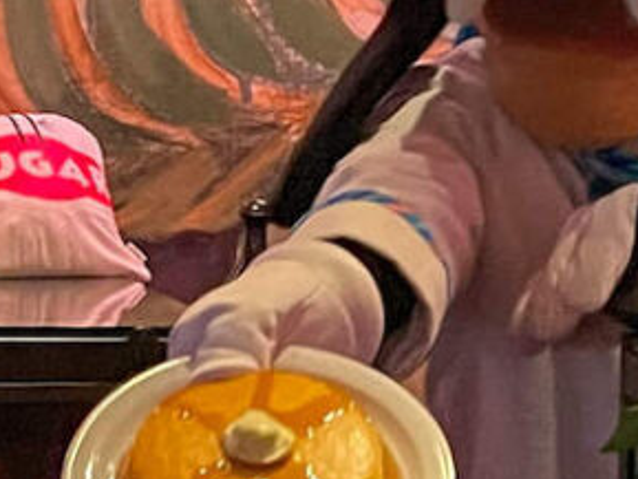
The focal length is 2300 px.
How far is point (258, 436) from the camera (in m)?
1.149
